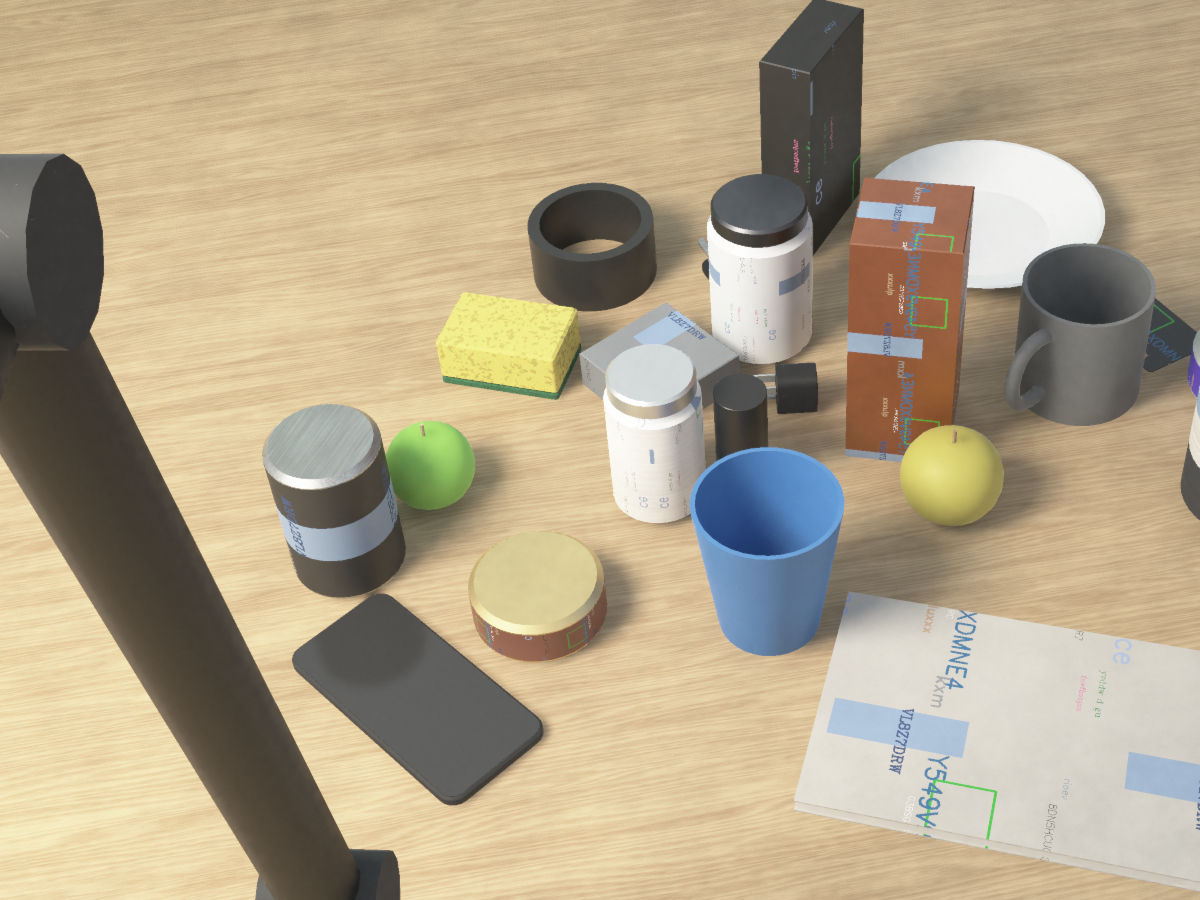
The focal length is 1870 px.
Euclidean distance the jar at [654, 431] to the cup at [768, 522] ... 9.0 cm
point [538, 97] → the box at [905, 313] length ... 53.8 cm
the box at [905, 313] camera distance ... 116.3 cm
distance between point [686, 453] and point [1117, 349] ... 29.2 cm
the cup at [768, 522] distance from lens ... 116.1 cm
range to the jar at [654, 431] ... 116.7 cm
